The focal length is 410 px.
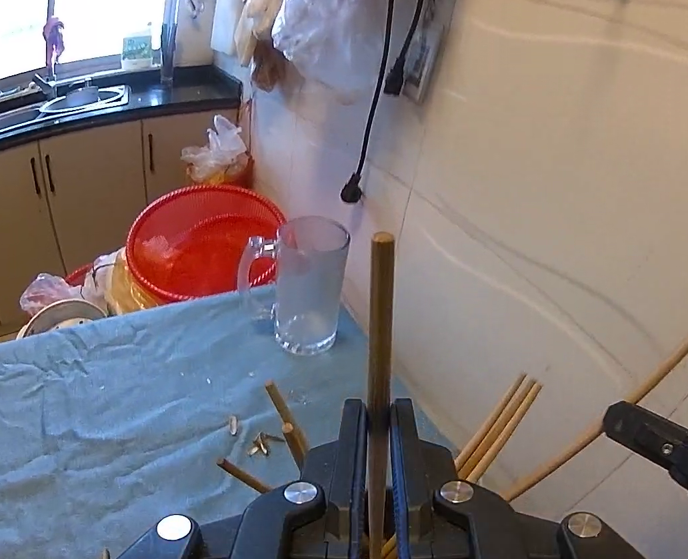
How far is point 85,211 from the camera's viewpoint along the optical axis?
3.993 ft

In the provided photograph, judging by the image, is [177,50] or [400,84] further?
[177,50]

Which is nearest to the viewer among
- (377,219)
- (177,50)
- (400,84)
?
(400,84)

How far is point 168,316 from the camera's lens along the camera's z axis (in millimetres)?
516

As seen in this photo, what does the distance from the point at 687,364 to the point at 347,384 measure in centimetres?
36.9

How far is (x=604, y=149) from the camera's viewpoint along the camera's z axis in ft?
1.02

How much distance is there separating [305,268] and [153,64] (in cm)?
165.4

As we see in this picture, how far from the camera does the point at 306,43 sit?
0.55 meters

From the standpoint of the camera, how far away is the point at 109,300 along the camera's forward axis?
30.21 inches

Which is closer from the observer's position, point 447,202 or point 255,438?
point 255,438

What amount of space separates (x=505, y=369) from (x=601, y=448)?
0.16 metres

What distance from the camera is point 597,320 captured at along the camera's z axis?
35.3 cm

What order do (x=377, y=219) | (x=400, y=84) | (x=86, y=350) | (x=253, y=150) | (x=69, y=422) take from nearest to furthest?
1. (x=69, y=422)
2. (x=86, y=350)
3. (x=400, y=84)
4. (x=377, y=219)
5. (x=253, y=150)

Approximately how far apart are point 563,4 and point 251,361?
0.53 meters

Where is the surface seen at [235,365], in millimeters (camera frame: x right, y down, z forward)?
(-131, 101, 469)

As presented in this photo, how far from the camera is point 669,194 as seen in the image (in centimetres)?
26.3

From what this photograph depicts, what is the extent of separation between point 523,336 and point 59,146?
4.555 feet

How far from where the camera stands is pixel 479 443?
0.24 meters

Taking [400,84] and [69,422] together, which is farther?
[400,84]

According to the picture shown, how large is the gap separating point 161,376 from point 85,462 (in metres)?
0.14

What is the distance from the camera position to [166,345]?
47.6 cm

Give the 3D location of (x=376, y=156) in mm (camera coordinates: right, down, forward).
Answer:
(51, -203, 650)

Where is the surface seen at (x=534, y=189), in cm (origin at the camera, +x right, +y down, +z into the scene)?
(20.1, -9.9, 39.7)
